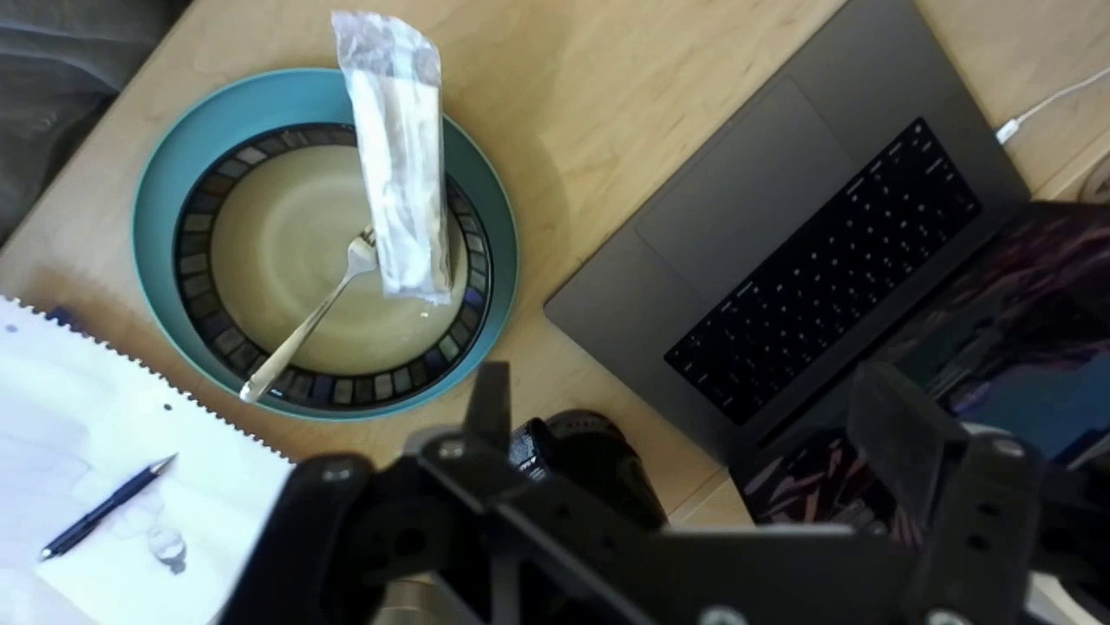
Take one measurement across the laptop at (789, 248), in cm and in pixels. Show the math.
Physical size ≈ 35.2 cm
Edge pixels: (641, 396), (960, 79)
Size in pixels = √((960 - 641)² + (396 - 79)²) = 450 px
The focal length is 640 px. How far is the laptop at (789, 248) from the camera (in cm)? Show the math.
Distance from the camera = focal length × physical size / size in pixels = 640 × 35.2 / 450 = 50.1 cm
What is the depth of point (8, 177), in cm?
41.6
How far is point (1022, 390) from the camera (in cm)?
41.5
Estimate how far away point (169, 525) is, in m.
0.505
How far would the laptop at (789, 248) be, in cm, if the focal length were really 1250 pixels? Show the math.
Distance from the camera = focal length × physical size / size in pixels = 1250 × 35.2 / 450 = 97.8 cm
